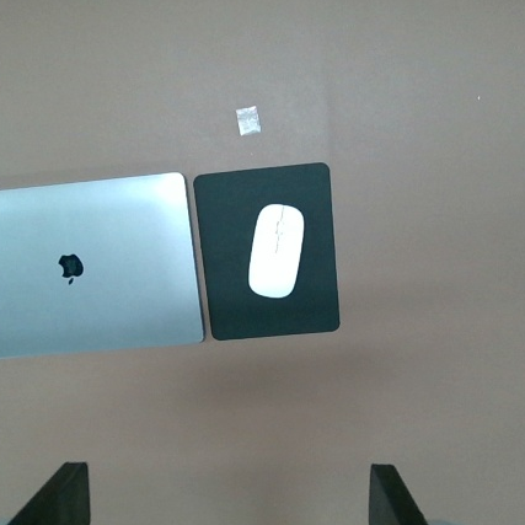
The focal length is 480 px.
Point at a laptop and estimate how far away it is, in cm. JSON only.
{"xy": [82, 266], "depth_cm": 59.4}
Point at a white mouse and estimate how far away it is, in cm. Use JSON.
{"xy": [277, 241], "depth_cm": 58.1}
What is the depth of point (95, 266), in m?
0.593
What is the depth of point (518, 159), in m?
0.551
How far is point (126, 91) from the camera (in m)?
0.553
